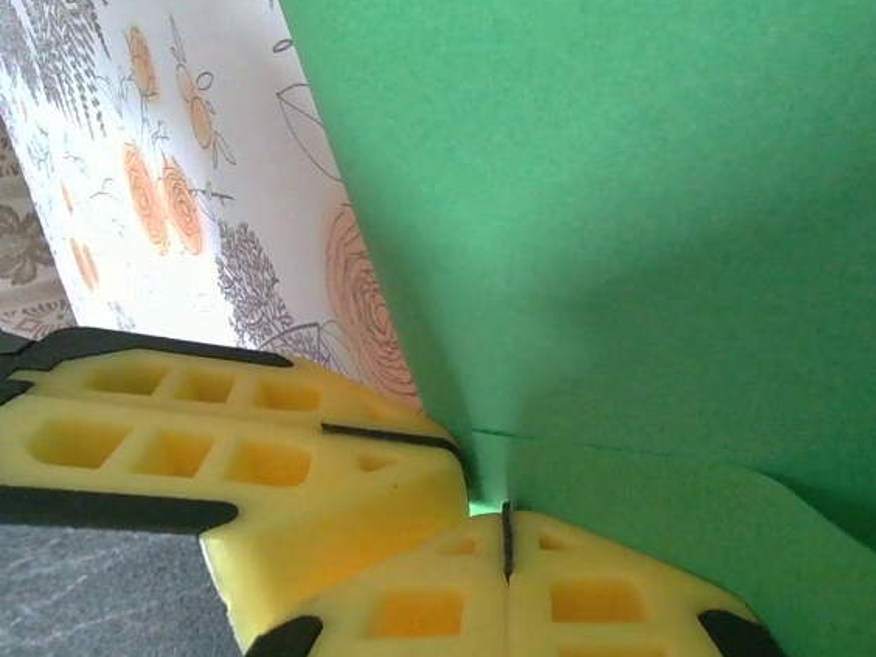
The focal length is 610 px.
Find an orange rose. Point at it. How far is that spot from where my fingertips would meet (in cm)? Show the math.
Where the fingertips would meet: pixel (509, 542), depth ≈ 9.3 cm
Orange rose: pixel (149, 212), depth ≈ 20.4 cm
Ahead = object depth − fingertip depth = 20.4 − 9.3 = 11.1 cm
Right of the fingertips ≈ -12.0 cm
Down from the fingertips ≈ -6.9 cm
Total distance = √(ahead² + right² + down²) = √(11.1² + (-12.0)² + (-6.9)²) = 17.7 cm
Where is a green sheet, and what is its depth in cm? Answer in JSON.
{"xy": [671, 184], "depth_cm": 5.7}
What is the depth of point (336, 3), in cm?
8.5
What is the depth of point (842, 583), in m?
0.057
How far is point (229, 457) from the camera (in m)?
0.079
